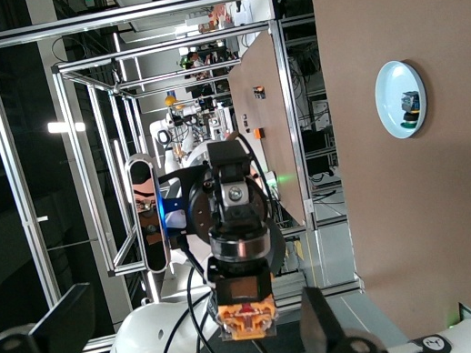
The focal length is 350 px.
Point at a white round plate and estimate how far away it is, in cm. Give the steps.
Pixel: (397, 78)
Endpoints: (400, 62), (400, 137)
Size in the image = 137 − 62 = 75 px
Actual size ≈ 17.6 cm
Depth = focal length × actual size / size in the image = 350 × 17.6 / 75 = 82.1 cm
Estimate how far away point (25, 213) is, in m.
1.242
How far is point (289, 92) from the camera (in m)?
1.914
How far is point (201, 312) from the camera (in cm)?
55.1
